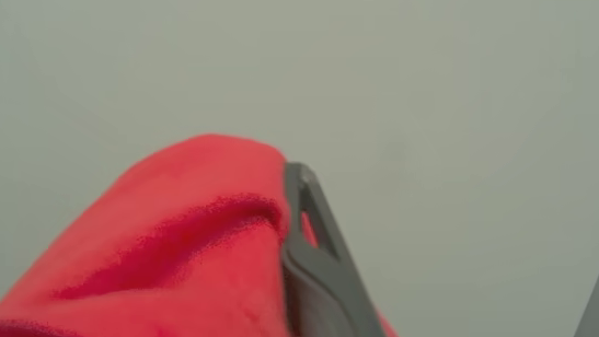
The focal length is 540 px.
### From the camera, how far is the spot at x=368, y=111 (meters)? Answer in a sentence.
It's roughly 0.57 m from the lens.

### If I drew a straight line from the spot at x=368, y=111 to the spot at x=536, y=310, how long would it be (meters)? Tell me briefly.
approx 0.28 m

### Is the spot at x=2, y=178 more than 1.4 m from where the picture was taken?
No

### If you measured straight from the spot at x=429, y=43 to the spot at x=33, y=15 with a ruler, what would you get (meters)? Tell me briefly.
Estimated: 0.44 m.

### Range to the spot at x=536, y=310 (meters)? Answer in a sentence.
Its depth is about 0.59 m.

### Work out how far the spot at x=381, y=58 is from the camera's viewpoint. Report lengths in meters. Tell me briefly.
Close to 0.55 m.

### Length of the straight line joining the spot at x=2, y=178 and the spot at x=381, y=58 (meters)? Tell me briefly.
Just about 0.49 m.

